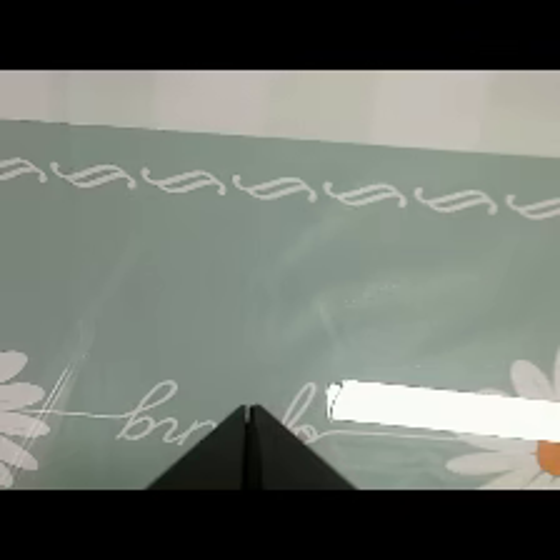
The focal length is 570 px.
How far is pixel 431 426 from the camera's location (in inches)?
11.76

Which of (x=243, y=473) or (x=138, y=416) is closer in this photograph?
(x=243, y=473)

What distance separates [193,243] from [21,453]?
6.25 inches

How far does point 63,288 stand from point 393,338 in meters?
0.158

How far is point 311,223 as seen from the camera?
250mm

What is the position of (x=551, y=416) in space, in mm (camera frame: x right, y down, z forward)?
(158, 54, 295)

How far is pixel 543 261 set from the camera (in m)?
0.256

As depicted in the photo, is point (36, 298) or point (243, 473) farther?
point (36, 298)

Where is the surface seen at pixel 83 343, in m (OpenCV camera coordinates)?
(-0.078, 0.016, 0.281)

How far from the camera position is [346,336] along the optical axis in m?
0.276

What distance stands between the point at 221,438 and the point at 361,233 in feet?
0.418

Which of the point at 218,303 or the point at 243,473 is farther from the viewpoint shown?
the point at 218,303

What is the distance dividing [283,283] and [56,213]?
0.345 feet

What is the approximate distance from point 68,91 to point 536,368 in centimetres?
24.8

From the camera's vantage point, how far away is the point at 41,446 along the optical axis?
312 millimetres

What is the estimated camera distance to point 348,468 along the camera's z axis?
1.031 feet

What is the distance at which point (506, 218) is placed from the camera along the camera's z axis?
0.247 meters

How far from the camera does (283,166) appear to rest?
0.238m

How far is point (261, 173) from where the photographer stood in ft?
0.787

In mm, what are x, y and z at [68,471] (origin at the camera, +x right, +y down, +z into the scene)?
(-97, 89, 319)

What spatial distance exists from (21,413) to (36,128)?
14.9 cm
